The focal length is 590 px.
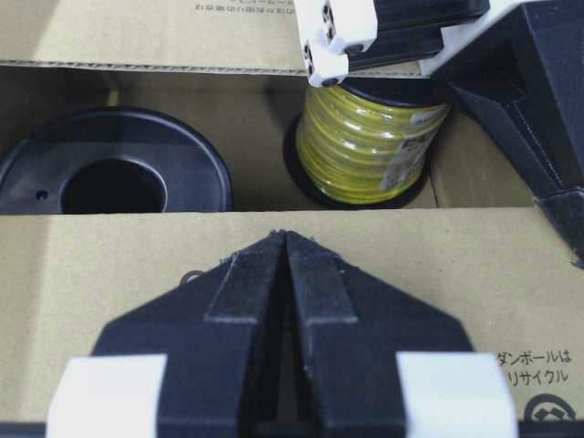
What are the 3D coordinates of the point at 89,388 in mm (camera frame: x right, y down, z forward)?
(-26, 21, 79)

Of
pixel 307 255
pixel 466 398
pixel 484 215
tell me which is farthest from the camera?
pixel 484 215

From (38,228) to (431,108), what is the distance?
14.9 centimetres

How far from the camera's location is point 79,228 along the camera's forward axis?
0.17 metres

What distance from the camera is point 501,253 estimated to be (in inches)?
7.08

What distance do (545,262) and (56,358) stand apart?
5.58 inches

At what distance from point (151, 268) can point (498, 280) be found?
10.0 cm

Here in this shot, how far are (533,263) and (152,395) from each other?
0.450ft

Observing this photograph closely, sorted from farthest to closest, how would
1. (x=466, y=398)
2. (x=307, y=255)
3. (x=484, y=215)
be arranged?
(x=484, y=215) → (x=307, y=255) → (x=466, y=398)

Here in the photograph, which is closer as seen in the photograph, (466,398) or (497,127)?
(466,398)

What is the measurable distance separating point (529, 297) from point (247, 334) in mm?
112

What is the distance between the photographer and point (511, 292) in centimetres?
17.3

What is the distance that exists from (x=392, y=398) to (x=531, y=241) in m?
0.12

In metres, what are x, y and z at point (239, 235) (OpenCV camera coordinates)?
(-0.014, 0.002, 0.171)

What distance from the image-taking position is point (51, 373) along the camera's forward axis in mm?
146

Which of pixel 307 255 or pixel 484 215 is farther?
pixel 484 215

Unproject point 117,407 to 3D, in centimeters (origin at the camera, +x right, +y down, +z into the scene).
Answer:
(-2.3, 2.4, 7.8)

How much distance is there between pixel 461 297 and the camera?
17.0cm

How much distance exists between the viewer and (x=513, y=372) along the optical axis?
0.16 m

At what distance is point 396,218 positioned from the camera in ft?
0.59

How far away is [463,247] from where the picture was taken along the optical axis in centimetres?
17.9

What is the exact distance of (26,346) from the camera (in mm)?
148

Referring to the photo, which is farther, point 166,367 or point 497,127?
point 497,127
